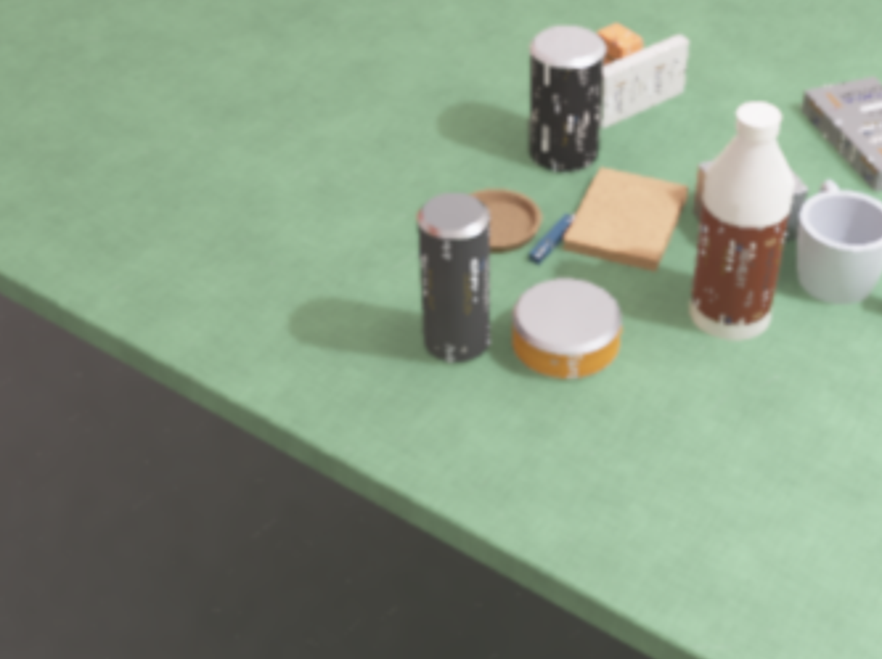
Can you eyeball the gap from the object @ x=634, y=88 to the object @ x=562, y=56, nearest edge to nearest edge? 25 mm.
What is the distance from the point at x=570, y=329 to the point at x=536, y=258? 123 mm.
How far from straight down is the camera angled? 47°.
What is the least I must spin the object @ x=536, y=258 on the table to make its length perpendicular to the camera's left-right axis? 35°.
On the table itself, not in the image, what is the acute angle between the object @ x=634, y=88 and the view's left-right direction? 35°.
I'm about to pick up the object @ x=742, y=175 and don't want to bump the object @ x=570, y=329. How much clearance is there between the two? 65 mm.
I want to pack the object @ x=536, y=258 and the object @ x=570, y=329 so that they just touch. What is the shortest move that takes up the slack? 55 mm.
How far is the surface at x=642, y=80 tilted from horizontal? 90°.
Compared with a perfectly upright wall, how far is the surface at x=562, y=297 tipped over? 90°.
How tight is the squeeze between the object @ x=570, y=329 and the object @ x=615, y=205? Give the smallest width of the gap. 67 mm.
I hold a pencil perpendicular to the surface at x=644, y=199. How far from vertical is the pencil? 0°.
